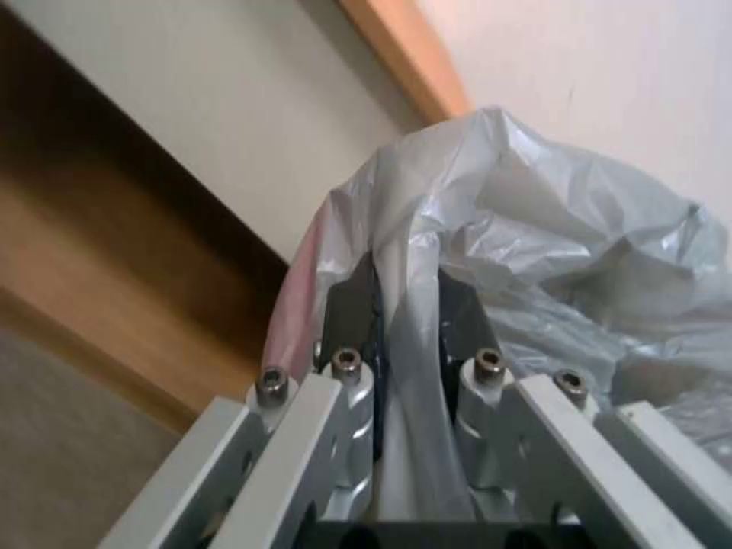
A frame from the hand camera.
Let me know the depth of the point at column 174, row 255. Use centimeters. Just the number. 50
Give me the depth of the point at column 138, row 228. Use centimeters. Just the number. 48
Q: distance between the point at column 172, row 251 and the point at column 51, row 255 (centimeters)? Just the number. 13
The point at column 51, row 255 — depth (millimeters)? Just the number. 390
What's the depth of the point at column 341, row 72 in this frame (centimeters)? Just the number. 24
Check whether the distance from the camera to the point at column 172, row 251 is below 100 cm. yes
